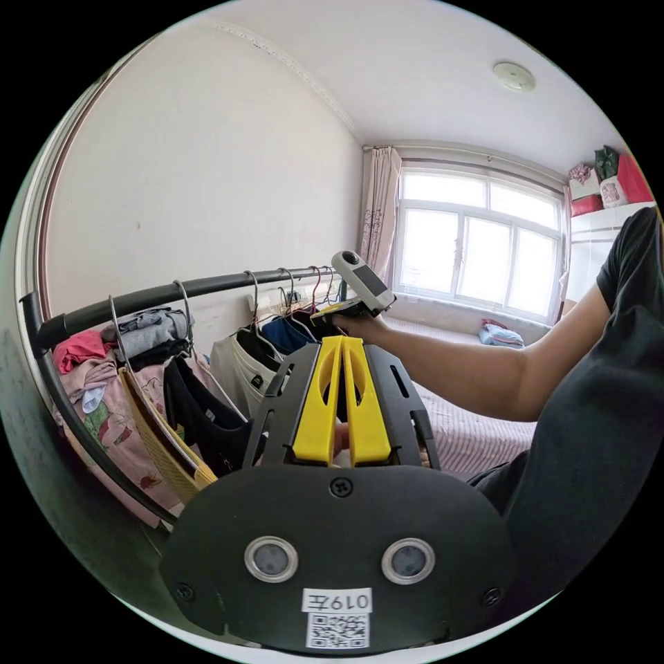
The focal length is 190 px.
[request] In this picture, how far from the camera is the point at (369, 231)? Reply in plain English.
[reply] The point at (369, 231) sits 9.5 feet from the camera.
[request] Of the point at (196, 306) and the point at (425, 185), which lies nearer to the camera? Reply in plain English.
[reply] Between the point at (196, 306) and the point at (425, 185), the one more in the foreground is the point at (196, 306).
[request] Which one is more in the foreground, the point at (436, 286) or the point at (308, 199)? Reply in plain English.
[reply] Out of the point at (436, 286) and the point at (308, 199), closest to the camera is the point at (308, 199).
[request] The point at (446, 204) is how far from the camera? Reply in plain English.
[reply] The point at (446, 204) sits 8.2 feet from the camera.
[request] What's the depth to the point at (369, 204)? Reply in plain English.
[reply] The z-distance from the camera to the point at (369, 204) is 9.1 feet.
